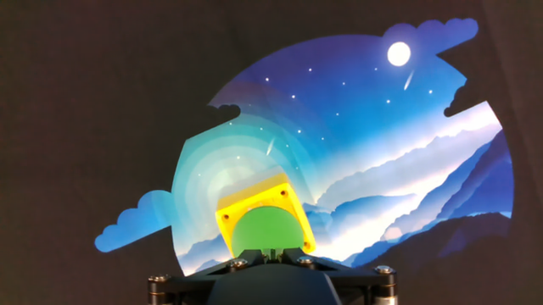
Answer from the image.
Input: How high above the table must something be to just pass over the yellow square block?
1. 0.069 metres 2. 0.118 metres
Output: 1. 0.069 metres
